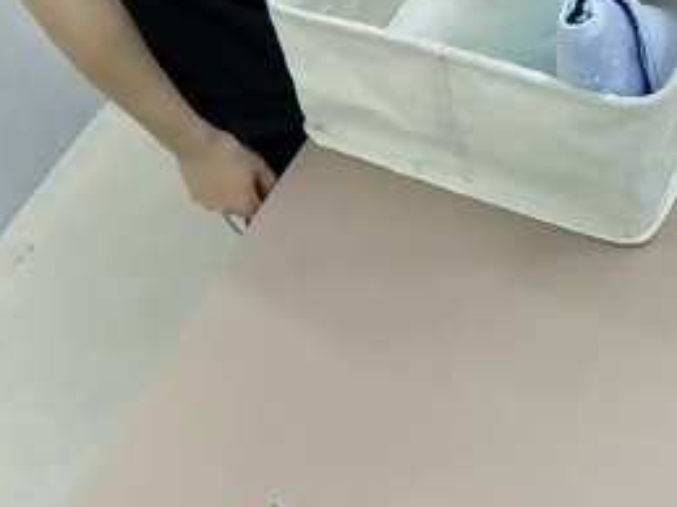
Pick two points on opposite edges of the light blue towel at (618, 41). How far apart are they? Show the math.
True span ~ 5.5 cm
Edges: (599, 92), (634, 2)
Span in the image = sqrt((634 - 599)**2 + (92 - 2)**2) = 97 px
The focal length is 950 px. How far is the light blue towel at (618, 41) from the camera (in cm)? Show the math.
Distance = focal length * true span / span in the image = 950 * 5.5 / 97 = 53.9 cm
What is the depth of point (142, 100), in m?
0.83
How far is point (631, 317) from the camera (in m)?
0.60
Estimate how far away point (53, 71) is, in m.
2.05
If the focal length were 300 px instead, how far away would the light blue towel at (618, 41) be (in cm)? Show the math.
Distance = focal length * true span / span in the image = 300 * 5.5 / 97 = 17.0 cm
